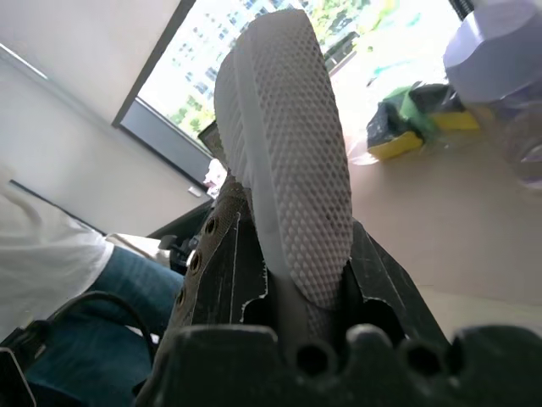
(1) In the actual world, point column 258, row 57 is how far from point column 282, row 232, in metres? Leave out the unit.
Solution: 0.036
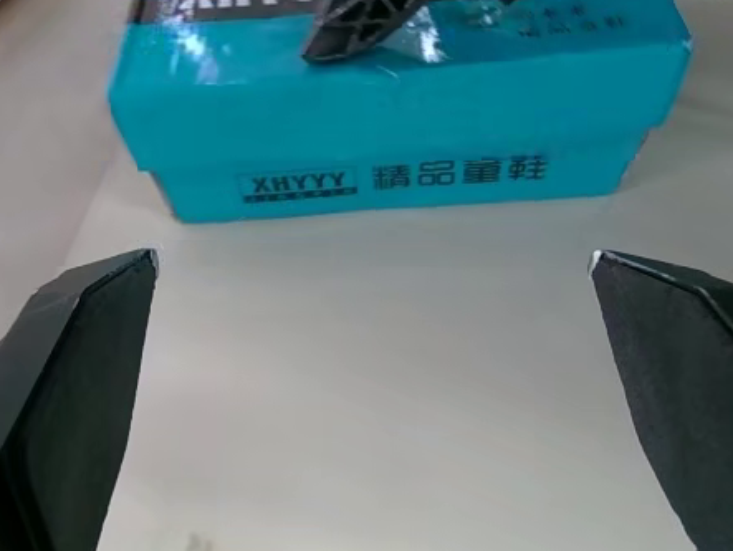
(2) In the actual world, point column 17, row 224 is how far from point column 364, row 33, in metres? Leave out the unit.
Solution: 0.183
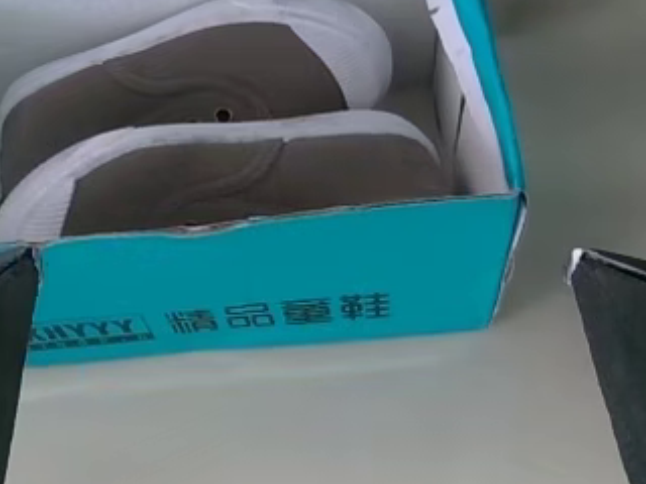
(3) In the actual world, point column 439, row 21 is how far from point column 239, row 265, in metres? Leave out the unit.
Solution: 0.109
